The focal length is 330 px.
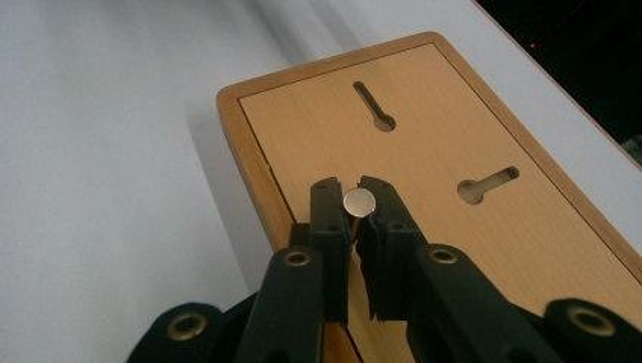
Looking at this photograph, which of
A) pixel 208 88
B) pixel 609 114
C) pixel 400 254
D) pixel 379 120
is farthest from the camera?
pixel 609 114

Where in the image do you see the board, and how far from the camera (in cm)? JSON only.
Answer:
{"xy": [455, 136], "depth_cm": 12.7}

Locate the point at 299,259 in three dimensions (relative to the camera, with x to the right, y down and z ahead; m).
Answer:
(-0.005, 0.017, 0.070)

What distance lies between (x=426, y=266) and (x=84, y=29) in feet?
0.593

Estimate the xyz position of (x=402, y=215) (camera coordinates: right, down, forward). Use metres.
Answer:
(0.020, 0.008, 0.080)

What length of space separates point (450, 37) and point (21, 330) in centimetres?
37.2

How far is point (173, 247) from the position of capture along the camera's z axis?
0.380ft

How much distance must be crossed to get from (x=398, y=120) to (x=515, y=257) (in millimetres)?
63

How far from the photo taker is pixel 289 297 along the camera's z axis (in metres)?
0.057

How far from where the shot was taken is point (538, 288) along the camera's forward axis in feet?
0.310

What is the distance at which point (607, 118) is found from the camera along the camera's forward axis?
153.8 centimetres

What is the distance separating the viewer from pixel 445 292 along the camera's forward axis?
0.185 feet

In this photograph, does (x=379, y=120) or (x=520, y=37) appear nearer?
(x=379, y=120)

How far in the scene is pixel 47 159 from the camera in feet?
0.378

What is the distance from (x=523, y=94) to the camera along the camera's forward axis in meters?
0.327

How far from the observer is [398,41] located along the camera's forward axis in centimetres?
16.5

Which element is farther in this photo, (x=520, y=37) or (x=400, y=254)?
(x=520, y=37)

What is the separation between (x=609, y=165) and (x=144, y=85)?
1.300ft
